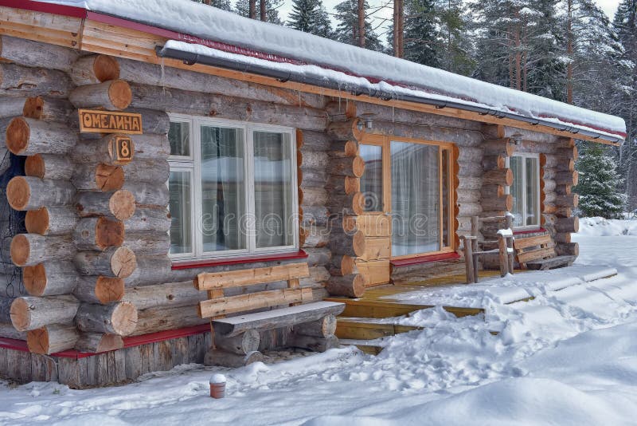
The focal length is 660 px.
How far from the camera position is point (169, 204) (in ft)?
22.4

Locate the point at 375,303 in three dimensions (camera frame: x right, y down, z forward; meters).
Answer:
(0.70, 1.10, 8.04)

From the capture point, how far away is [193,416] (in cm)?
497

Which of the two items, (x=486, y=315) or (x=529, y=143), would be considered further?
(x=529, y=143)

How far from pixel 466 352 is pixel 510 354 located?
1.48 feet

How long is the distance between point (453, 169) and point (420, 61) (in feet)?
62.1

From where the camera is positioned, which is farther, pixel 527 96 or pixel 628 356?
pixel 527 96

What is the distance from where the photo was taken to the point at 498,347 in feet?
21.9

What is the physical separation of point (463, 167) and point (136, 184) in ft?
21.9

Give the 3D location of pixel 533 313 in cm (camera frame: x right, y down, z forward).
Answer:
(250, 117, 768)

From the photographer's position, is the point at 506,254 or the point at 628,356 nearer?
the point at 628,356

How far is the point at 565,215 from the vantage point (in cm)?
1388

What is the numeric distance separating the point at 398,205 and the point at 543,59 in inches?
888

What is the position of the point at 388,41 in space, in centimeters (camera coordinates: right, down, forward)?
(382, -925, 3566)

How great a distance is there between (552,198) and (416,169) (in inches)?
182

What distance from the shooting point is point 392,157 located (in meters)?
10.2

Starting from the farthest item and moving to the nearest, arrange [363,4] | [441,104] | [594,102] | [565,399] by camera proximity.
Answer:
[594,102] > [363,4] > [441,104] > [565,399]

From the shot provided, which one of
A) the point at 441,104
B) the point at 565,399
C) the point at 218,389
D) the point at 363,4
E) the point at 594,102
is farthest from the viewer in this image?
the point at 594,102

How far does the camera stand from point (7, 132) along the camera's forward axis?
5719mm

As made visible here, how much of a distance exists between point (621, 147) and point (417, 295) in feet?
101

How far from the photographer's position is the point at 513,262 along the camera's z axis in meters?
11.8

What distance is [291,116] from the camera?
26.4 feet

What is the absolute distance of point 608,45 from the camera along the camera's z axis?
32.0 meters
